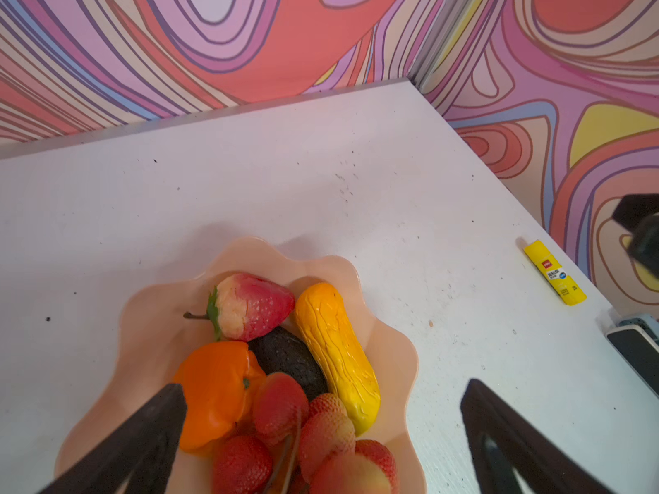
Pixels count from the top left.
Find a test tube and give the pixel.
I don't see the test tube anywhere in the frame.
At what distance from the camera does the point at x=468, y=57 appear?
566 millimetres
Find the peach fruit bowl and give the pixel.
x=149, y=330
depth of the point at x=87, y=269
263 millimetres
